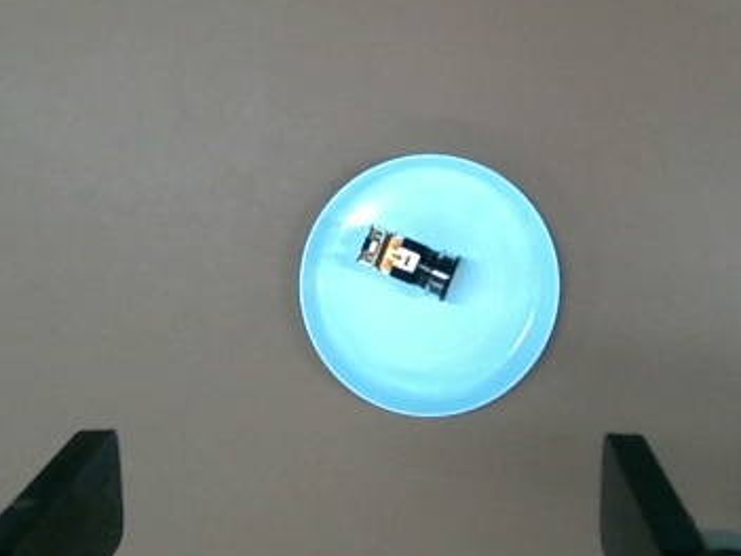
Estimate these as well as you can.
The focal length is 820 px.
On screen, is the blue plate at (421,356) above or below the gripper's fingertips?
above

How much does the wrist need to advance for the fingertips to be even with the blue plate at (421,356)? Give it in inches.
16.6 inches

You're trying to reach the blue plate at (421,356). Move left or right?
right

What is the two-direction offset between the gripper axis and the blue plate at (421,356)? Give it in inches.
right by 0.6 inches / down by 4.3 inches

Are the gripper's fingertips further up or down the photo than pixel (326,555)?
up

